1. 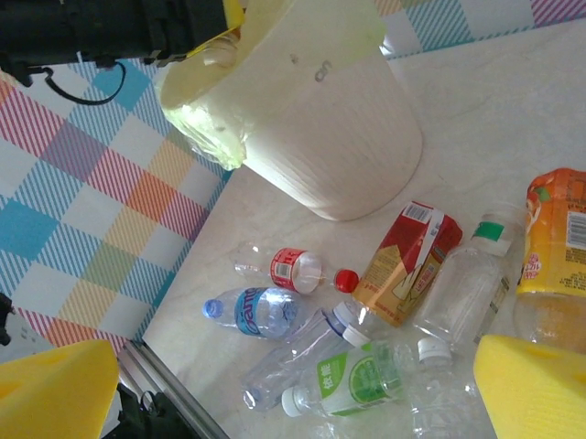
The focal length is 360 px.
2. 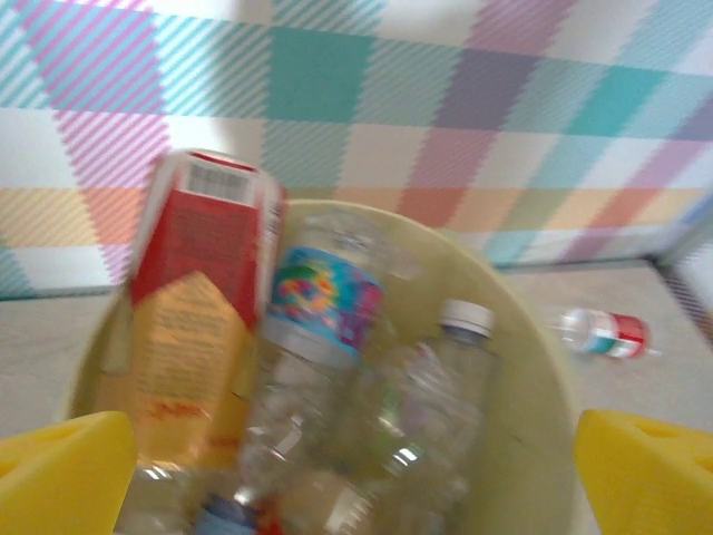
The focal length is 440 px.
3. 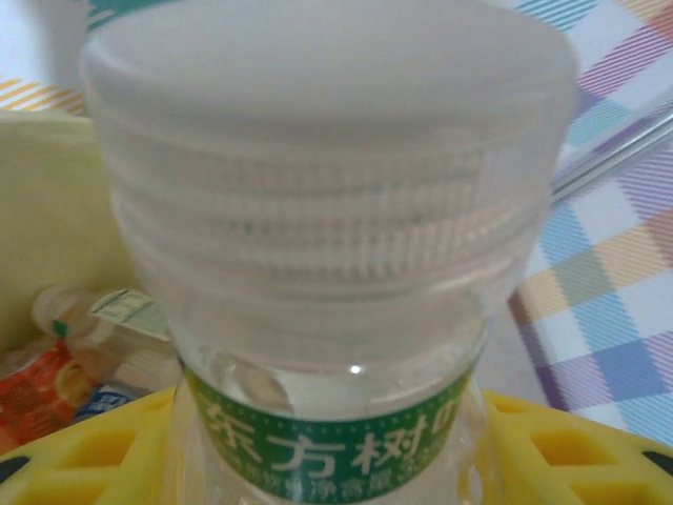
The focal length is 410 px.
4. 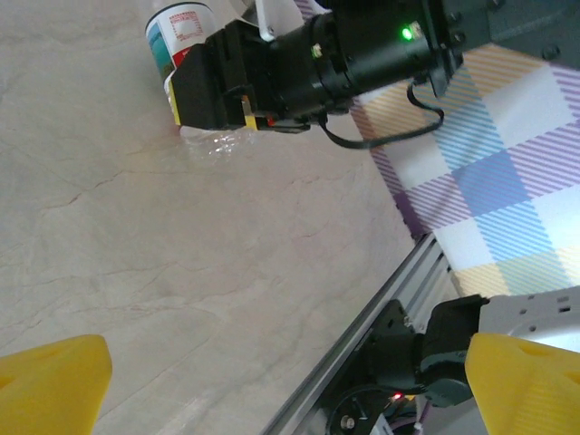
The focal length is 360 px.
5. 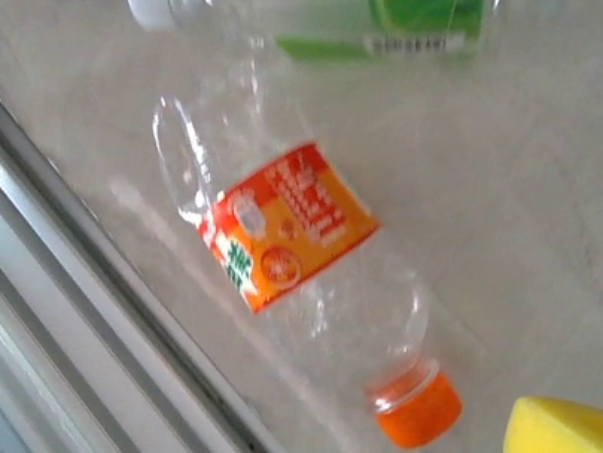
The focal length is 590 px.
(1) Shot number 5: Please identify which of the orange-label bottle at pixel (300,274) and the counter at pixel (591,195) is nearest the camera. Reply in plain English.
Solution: Between the orange-label bottle at pixel (300,274) and the counter at pixel (591,195), the lens is nearest to the orange-label bottle.
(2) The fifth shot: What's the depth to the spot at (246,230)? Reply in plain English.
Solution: The distance from the camera to the spot at (246,230) is 0.202 m.
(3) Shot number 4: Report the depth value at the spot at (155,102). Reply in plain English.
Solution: Measured from the camera, the spot at (155,102) is 0.331 m away.
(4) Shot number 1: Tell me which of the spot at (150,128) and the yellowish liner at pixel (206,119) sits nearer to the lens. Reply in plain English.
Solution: Between the spot at (150,128) and the yellowish liner at pixel (206,119), the one closer to the camera is the yellowish liner at pixel (206,119).
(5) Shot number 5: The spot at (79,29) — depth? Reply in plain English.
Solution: The spot at (79,29) appears at a camera distance of 0.282 m.
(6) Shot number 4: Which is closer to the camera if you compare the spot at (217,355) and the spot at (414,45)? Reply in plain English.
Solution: Looking at the spot at (217,355) and the spot at (414,45), what sits nearer the lens is the spot at (414,45).
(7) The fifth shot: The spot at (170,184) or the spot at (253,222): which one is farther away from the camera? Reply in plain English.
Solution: Comparing the spot at (170,184) with the spot at (253,222), the object at greater depth is the spot at (170,184).
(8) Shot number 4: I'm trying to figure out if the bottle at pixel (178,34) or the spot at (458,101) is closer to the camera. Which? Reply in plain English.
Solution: Looking at the bottle at pixel (178,34) and the spot at (458,101), the camera sits closer to the bottle at pixel (178,34).
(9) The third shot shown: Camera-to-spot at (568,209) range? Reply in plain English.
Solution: The spot at (568,209) sits 0.788 m from the camera.
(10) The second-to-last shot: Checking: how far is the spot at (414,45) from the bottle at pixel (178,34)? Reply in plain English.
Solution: The distance of the spot at (414,45) from the bottle at pixel (178,34) is about 0.188 m.
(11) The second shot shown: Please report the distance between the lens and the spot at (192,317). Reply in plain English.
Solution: The spot at (192,317) appears at a camera distance of 0.185 m.
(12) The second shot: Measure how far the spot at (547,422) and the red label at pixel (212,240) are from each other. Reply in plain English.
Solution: The straight-line distance between the spot at (547,422) and the red label at pixel (212,240) is 0.215 m.
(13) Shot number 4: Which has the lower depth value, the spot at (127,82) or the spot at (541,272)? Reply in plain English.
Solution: Of the spot at (127,82) and the spot at (541,272), the camera is closer to the spot at (127,82).
